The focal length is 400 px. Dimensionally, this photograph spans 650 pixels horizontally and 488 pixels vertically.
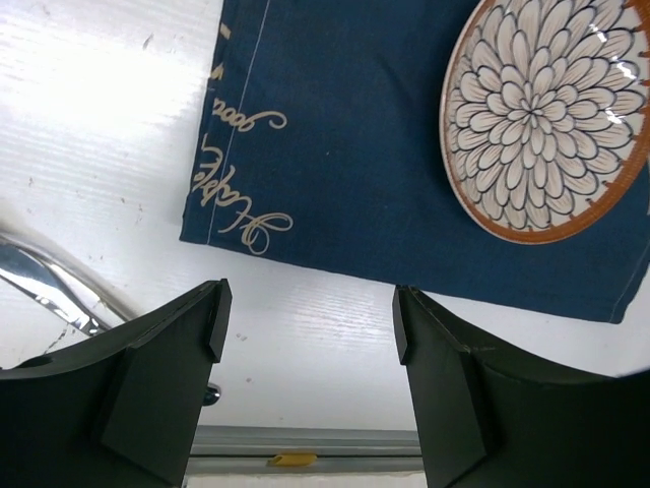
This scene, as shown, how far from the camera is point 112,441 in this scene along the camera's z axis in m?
0.08

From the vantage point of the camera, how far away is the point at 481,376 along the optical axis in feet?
0.24

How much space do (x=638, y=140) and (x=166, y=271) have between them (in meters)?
0.39

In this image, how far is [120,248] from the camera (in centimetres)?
26.6

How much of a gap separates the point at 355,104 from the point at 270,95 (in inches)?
2.38

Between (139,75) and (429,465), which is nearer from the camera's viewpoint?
(429,465)

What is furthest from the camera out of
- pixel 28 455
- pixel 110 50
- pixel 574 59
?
pixel 574 59

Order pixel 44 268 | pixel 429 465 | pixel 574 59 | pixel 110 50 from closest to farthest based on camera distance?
pixel 429 465 → pixel 110 50 → pixel 44 268 → pixel 574 59

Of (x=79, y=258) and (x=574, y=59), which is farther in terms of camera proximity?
(x=574, y=59)

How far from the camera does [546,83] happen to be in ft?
1.03

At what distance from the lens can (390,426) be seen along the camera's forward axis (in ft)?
1.26

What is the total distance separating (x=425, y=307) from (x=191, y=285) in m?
0.21

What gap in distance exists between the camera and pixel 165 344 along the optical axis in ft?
0.33

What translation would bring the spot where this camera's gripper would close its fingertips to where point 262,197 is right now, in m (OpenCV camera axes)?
(-0.038, -0.052, 0.131)

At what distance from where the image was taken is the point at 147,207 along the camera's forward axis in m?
0.26

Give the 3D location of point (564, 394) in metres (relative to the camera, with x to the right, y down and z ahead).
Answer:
(0.028, 0.017, 0.047)

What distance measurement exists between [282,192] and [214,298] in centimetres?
15.3

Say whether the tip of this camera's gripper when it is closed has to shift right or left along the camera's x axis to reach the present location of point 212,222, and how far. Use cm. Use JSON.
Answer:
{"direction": "left", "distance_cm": 7.0}

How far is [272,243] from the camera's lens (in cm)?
29.0

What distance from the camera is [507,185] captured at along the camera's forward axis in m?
0.33

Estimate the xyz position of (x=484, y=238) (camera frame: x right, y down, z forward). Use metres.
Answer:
(0.140, -0.008, 0.348)

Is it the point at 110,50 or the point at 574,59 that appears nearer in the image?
the point at 110,50

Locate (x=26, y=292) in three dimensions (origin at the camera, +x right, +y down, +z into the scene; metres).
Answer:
(-0.195, 0.029, 0.257)

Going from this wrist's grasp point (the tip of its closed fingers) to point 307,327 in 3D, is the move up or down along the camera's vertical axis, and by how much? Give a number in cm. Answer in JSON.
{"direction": "down", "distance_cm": 4.9}

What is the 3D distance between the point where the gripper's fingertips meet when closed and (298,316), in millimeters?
176

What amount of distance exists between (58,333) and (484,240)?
0.34 m

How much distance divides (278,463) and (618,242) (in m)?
0.39
